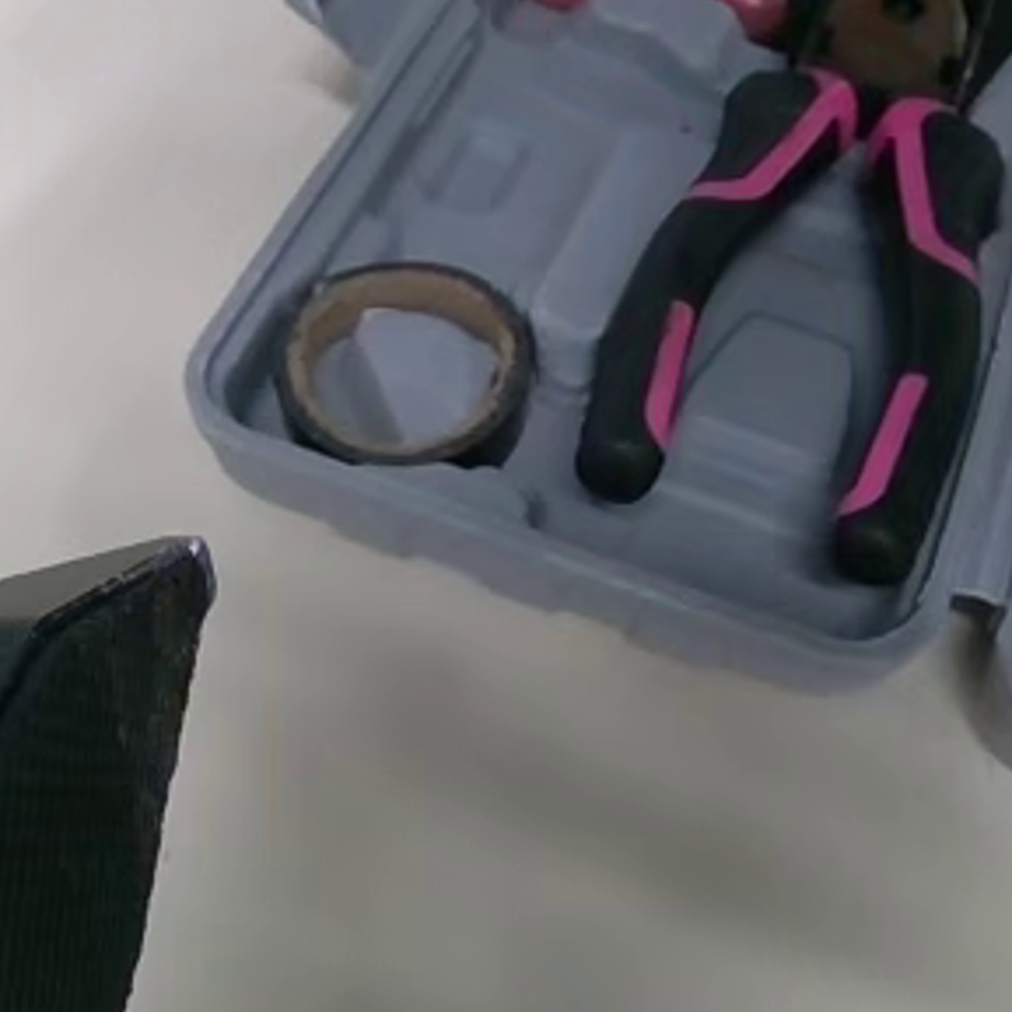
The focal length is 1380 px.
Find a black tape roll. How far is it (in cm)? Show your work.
Position in the image: (397, 285)
Endpoints: (278, 364), (534, 364)
Size in the image = 534 − 278 = 256 px
Real size ≈ 4.1 cm
Distance from the camera = focal length × real size / size in the image = 1380 × 4.1 / 256 = 22.1 cm
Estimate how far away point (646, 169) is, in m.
0.25
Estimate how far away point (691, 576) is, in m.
0.21
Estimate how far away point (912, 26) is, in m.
0.26
